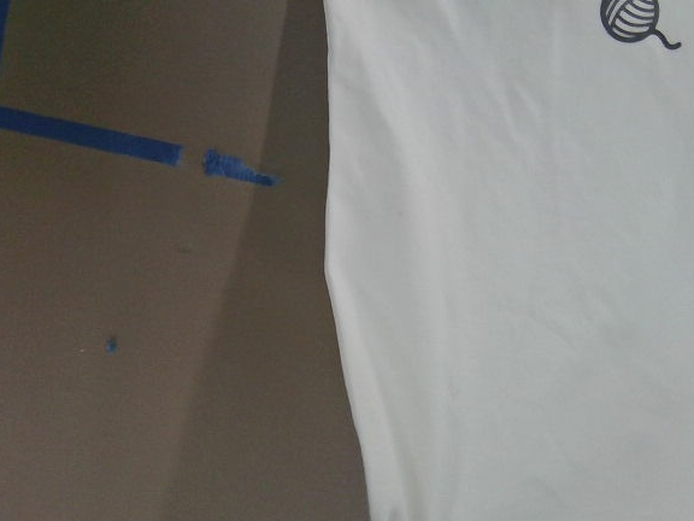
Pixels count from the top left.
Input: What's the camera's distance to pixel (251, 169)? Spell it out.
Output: twenty-seven centimetres
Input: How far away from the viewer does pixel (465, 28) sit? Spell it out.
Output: twenty-seven centimetres
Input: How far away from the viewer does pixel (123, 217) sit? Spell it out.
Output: twenty-seven centimetres
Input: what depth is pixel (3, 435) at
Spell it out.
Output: twenty-seven centimetres
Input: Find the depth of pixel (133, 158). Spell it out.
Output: twenty-seven centimetres
